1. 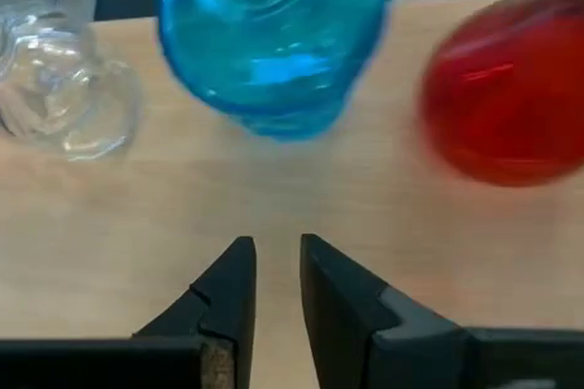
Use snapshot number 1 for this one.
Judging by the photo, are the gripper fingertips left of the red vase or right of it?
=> left
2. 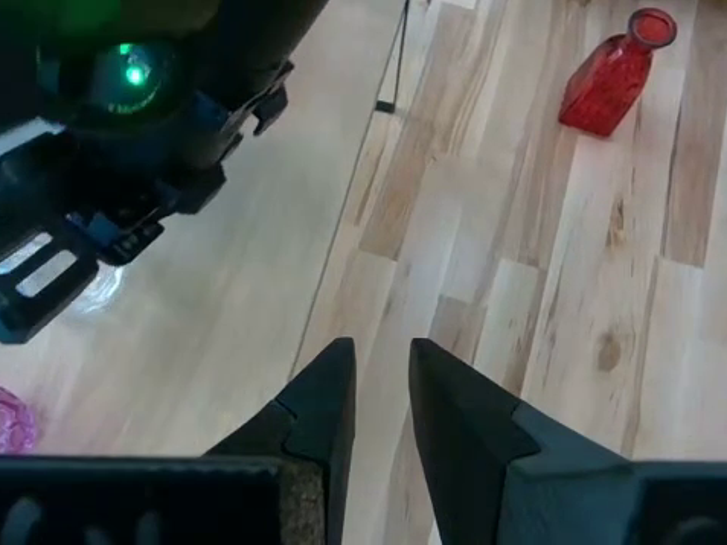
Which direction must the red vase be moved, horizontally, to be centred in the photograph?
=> left
